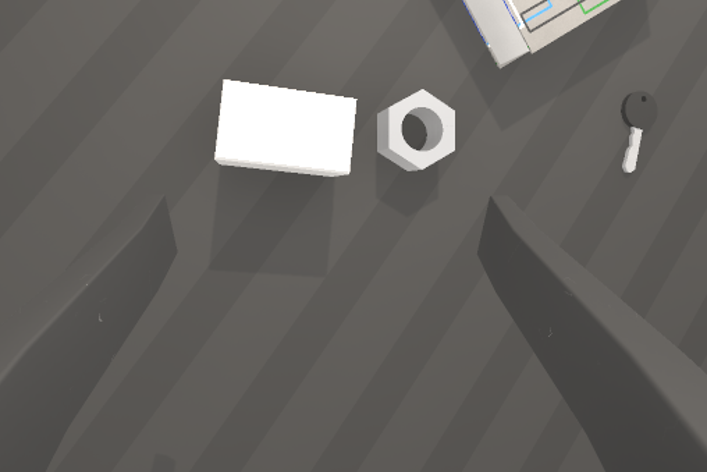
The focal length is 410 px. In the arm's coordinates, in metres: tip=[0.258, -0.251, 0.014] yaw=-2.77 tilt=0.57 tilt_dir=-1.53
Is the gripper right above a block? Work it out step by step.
Block: at (284, 130)
Where the gripper would land: (292, 210)
Error right in the image ≈ -0.009 m
Error up in the image ≈ 0.039 m
Image right, in the arm's axes = (cos(yaw), sin(yaw)) = (cos(-2.77), sin(-2.77)) = (-0.932, -0.363)
Image up, in the arm's axes = (-sin(yaw), cos(yaw)) = (0.363, -0.932)
Move = error right · image right + error up · image up = -0.009 · (-0.932, -0.363) + 0.039 · (0.363, -0.932) = (0.023, -0.033) m
Goal = tip + move = (0.258, -0.251) + (0.023, -0.033) = (0.281, -0.284) m
Length of the move = √(0.023² + (-0.033)²) = 0.040 m
Lined up (within 0.02 m)? 0.040 ≥ 0.02, so no
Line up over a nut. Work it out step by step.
Nut: at (433, 124)
Where the gripper would land: (292, 210)
Error right in the image ≈ 0.080 m
Error up in the image ≈ 0.049 m
Image right, in the arm's axes = (cos(yaw), sin(yaw)) = (cos(-2.77), sin(-2.77)) = (-0.932, -0.363)
Image up, in the arm's axes = (-sin(yaw), cos(yaw)) = (0.363, -0.932)
Move = error right · image right + error up · image up = 0.080 · (-0.932, -0.363) + 0.049 · (0.363, -0.932) = (-0.057, -0.075) m
Goal = tip + move = (0.258, -0.251) + (-0.057, -0.075) = (0.201, -0.326) m
Length of the move = √((-0.057)² + (-0.075)²) = 0.094 m
Lined up to begin with (within 0.02 m)? 0.094 ≥ 0.02, so no
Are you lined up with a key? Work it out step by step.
Key: at (638, 119)
Where the gripper would land: (292, 210)
Error right in the image ≈ 0.229 m
Error up in the image ≈ 0.059 m
Image right, in the arm's axes = (cos(yaw), sin(yaw)) = (cos(-2.77), sin(-2.77)) = (-0.932, -0.363)
Image up, in the arm's axes = (-sin(yaw), cos(yaw)) = (0.363, -0.932)
Move = error right · image right + error up · image up = 0.229 · (-0.932, -0.363) + 0.059 · (0.363, -0.932) = (-0.192, -0.138) m
Goal = tip + move = (0.258, -0.251) + (-0.192, -0.138) = (0.066, -0.389) m
Length of the move = √((-0.192)² + (-0.138)²) = 0.236 m
Lined up (within 0.02 m)? 0.236 ≥ 0.02, so no
